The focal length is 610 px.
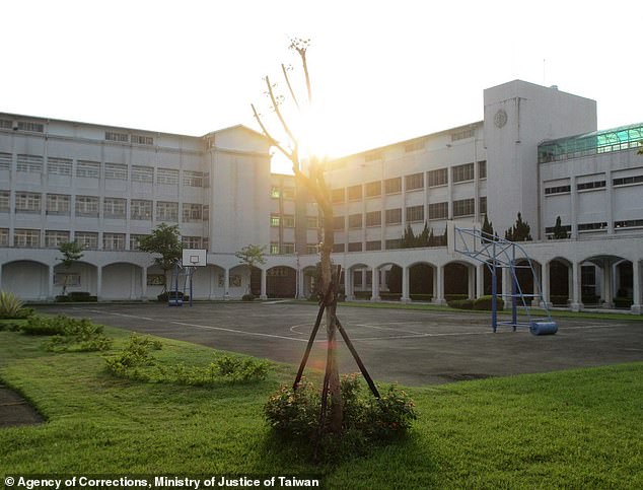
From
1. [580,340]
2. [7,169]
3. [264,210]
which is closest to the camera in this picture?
[580,340]

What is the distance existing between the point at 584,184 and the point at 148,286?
40.5 metres

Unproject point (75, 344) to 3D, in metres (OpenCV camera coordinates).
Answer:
(-6.12, 2.47, 15.05)

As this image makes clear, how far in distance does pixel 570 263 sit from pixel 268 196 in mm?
33877

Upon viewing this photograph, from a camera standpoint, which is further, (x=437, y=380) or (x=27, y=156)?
(x=27, y=156)

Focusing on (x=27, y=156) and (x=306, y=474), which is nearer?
(x=306, y=474)

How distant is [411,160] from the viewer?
61438 mm

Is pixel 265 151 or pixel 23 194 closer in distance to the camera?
pixel 23 194

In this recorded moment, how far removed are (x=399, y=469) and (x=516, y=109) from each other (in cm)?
4941

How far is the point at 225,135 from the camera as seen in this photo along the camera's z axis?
209 feet

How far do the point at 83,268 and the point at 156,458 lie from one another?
181 ft

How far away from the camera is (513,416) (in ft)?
23.9

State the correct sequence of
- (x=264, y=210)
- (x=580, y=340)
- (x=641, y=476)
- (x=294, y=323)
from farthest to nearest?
(x=264, y=210) → (x=294, y=323) → (x=580, y=340) → (x=641, y=476)

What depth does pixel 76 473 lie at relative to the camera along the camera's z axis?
5051mm

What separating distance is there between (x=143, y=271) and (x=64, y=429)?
173 ft

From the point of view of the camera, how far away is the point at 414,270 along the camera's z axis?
55500 millimetres

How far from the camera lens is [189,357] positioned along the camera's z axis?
512 inches

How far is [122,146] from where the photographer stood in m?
59.3

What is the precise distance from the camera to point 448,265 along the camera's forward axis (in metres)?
51.4

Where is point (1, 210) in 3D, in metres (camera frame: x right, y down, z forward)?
(-28.44, -3.06, 53.81)

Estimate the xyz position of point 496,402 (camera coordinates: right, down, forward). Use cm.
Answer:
(236, 212, 816)

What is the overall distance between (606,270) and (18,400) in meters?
40.8

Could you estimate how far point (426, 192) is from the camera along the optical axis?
59281 mm
